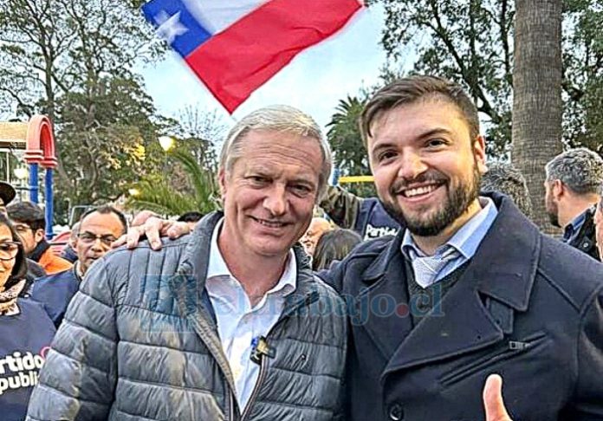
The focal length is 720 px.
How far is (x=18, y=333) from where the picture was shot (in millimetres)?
3045

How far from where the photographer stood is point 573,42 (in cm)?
1508

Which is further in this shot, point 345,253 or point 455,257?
point 345,253

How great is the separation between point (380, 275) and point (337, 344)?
246 mm

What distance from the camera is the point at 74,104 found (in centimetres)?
3241

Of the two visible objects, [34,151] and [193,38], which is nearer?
[193,38]

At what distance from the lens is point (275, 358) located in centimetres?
207

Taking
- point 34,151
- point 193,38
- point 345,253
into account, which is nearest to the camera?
point 193,38

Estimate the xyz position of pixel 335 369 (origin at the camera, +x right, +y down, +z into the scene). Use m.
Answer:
(0.10, 0.47, 2.13)

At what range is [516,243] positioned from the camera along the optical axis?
2004 mm

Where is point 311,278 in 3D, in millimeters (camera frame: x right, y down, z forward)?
(32, 216, 2275)

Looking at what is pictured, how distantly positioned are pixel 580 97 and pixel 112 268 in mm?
15194

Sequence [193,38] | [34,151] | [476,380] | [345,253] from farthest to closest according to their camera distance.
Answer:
[34,151]
[345,253]
[193,38]
[476,380]

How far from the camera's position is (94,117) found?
3341 cm

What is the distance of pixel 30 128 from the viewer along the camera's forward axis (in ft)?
39.1

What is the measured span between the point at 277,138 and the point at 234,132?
15 centimetres

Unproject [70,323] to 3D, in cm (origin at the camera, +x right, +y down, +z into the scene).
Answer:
(-65, 32, 203)

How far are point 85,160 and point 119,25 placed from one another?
6278 millimetres

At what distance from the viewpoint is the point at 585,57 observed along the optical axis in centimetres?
1534

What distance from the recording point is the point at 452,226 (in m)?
2.06

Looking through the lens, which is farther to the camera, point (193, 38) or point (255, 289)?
point (193, 38)

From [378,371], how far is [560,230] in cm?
522

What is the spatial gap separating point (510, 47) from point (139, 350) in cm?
1561
